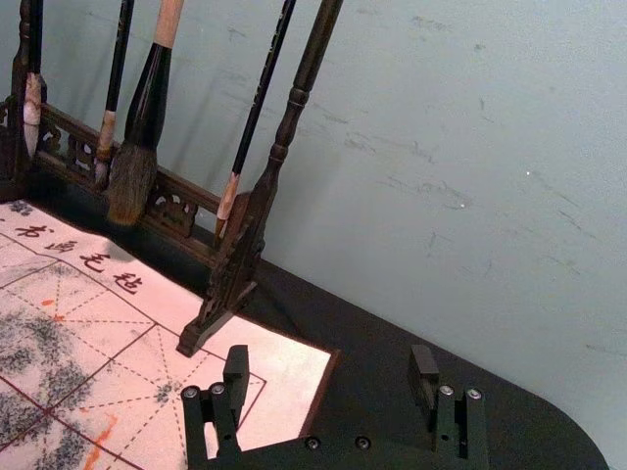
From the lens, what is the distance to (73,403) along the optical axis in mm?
233

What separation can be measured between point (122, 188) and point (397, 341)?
0.969 feet

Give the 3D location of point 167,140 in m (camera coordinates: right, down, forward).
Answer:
(-0.165, -0.109, 0.442)

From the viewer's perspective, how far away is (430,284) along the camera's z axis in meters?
0.406

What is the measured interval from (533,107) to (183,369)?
1.171 ft

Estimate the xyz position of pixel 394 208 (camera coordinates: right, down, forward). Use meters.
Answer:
(0.084, -0.027, 0.391)

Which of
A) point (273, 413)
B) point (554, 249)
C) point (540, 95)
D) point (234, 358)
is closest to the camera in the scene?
point (234, 358)

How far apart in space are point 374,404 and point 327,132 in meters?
0.255

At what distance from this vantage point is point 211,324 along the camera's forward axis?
30.3 cm

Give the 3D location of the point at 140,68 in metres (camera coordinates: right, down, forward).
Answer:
(-0.190, -0.186, 0.427)

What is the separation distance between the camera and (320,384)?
1.006ft

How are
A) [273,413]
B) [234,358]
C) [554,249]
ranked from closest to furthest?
1. [234,358]
2. [273,413]
3. [554,249]

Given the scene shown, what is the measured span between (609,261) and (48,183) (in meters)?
0.561

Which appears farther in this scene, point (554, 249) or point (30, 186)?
point (30, 186)

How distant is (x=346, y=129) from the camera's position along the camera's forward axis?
1.248ft

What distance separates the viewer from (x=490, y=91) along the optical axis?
0.335m

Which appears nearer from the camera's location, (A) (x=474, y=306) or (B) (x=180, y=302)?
(B) (x=180, y=302)

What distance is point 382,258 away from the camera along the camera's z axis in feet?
1.351

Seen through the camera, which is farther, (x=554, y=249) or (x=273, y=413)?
(x=554, y=249)

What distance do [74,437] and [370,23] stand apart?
15.01 inches

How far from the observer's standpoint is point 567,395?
40.4 centimetres

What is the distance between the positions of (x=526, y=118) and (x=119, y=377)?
1.251ft

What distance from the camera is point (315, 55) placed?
0.789ft
